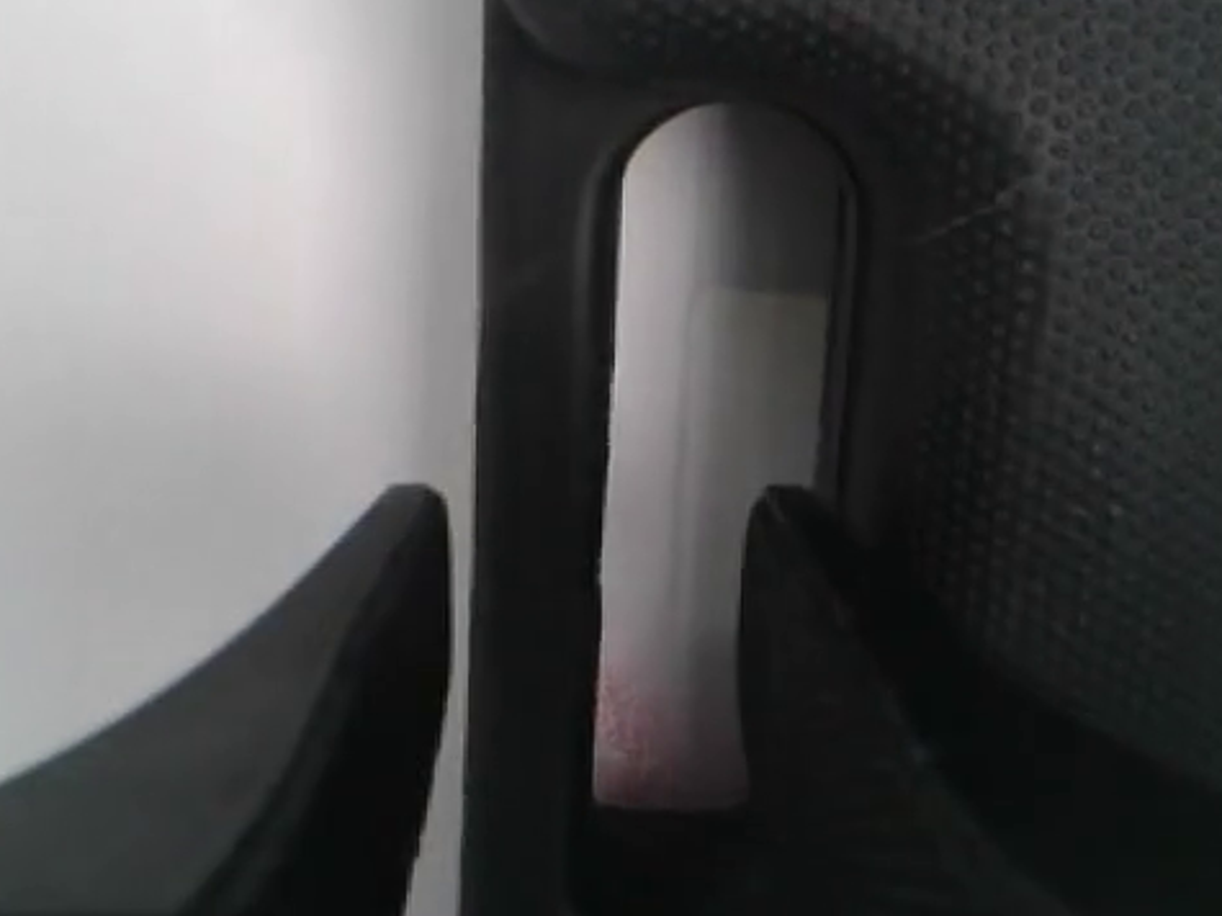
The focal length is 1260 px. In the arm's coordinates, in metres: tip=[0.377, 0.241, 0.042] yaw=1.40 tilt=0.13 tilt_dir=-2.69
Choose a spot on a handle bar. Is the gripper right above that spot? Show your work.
Handle bar: at (536, 394)
Going straight down, the gripper lands at: (598, 615)
Offset right in the picture ≈ -0.006 m
Offset up in the picture ≈ 0.022 m
Picture right, in the arm's axes = (cos(yaw), sin(yaw)) = (cos(1.40), sin(1.40)) = (0.170, 0.985)
Picture up, in the arm's axes = (-sin(yaw), cos(yaw)) = (-0.985, 0.170)
Move = offset right × picture right + offset up × picture up = -0.006 × (0.170, 0.985) + 0.022 × (-0.985, 0.170) = (-0.023, -0.002) m
Target = tip + move = (0.377, 0.241) + (-0.023, -0.002) = (0.354, 0.239) m
Length of the move = √((-0.023)² + (-0.002)²) = 0.023 m
Lined up (within 0.02 m)? 0.023 ≥ 0.02, so no
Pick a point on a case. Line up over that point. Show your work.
Case: at (1122, 63)
Going straight down, the gripper lands at: (598, 615)
Offset right in the picture ≈ 0.041 m
Offset up in the picture ≈ 0.056 m
Picture right, in the arm's axes = (cos(yaw), sin(yaw)) = (cos(1.40), sin(1.40)) = (0.170, 0.985)
Picture up, in the arm's axes = (-sin(yaw), cos(yaw)) = (-0.985, 0.170)
Move = offset right × picture right + offset up × picture up = 0.041 × (0.170, 0.985) + 0.056 × (-0.985, 0.170) = (-0.048, 0.050) m
Target = tip + move = (0.377, 0.241) + (-0.048, 0.050) = (0.329, 0.291) m
Length of the move = √((-0.048)² + 0.050²) = 0.069 m
Lined up before the move (within 0.02 m)? 0.069 ≥ 0.02, so no
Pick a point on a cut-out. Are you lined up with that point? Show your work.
Cut-out: at (724, 371)
Going straight down, the gripper lands at: (598, 615)
Offset right in the picture ≈ 0.014 m
Offset up in the picture ≈ 0.011 m
Picture right, in the arm's axes = (cos(yaw), sin(yaw)) = (cos(1.40), sin(1.40)) = (0.170, 0.985)
Picture up, in the arm's axes = (-sin(yaw), cos(yaw)) = (-0.985, 0.170)
Move = offset right × picture right + offset up × picture up = 0.014 × (0.170, 0.985) + 0.011 × (-0.985, 0.170) = (-0.008, 0.016) m
Target = tip + move = (0.377, 0.241) + (-0.008, 0.016) = (0.369, 0.257) m
Length of the move = √((-0.008)² + 0.016²) = 0.018 m
Lined up (within 0.02 m)? 0.018 < 0.02, so yes
